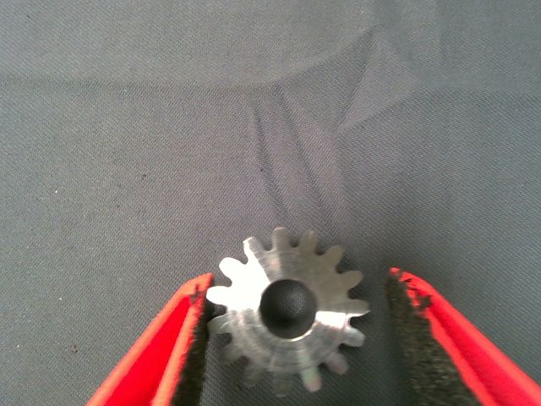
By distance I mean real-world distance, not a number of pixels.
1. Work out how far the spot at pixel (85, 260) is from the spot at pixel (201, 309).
5.4 centimeters
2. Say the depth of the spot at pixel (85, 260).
10.7 centimeters
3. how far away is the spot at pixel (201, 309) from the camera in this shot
7.7 centimeters
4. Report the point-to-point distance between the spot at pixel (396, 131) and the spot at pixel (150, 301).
10.3 centimeters
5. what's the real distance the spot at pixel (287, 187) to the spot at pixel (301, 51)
5.4 centimeters
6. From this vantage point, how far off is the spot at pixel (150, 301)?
10.5 centimeters
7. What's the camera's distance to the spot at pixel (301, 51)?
12.4 centimeters
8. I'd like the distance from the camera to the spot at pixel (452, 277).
11.2 centimeters
